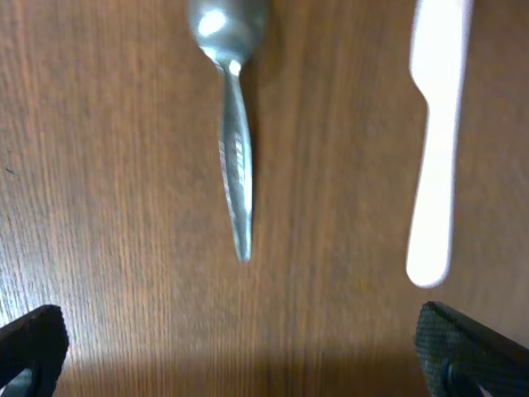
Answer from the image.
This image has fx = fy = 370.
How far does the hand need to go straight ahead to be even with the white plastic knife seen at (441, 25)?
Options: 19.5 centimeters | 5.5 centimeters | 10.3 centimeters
10.3 centimeters
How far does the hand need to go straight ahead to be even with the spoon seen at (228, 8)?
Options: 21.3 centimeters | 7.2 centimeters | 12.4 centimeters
7.2 centimeters
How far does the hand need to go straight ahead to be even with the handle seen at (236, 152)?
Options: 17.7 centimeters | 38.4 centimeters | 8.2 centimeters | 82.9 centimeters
8.2 centimeters
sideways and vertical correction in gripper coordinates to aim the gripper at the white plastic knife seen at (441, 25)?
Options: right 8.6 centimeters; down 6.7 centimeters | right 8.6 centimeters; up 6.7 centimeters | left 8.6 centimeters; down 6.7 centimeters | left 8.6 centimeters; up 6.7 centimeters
right 8.6 centimeters; up 6.7 centimeters
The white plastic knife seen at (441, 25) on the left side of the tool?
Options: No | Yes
No
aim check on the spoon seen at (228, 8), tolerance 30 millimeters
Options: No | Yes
No
